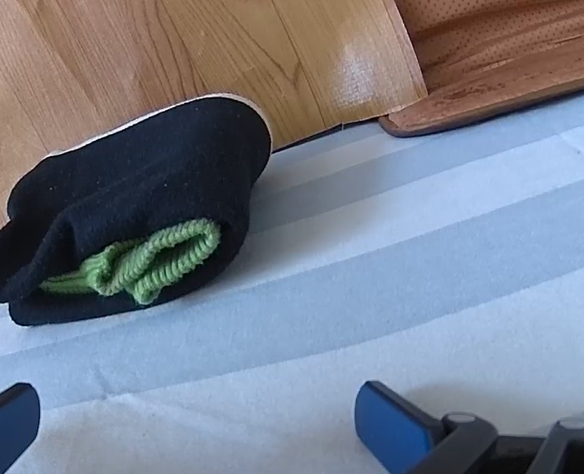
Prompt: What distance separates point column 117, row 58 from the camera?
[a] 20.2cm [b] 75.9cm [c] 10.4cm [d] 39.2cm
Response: [d] 39.2cm

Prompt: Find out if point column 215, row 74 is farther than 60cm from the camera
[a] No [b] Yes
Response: [a] No

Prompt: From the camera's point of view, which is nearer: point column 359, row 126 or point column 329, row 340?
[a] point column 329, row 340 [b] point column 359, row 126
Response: [a] point column 329, row 340

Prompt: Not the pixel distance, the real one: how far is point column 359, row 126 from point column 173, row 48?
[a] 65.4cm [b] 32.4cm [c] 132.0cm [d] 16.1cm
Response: [d] 16.1cm

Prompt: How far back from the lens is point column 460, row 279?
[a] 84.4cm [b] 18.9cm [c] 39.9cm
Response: [b] 18.9cm

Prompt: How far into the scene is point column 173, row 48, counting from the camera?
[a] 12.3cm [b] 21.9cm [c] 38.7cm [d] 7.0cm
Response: [c] 38.7cm

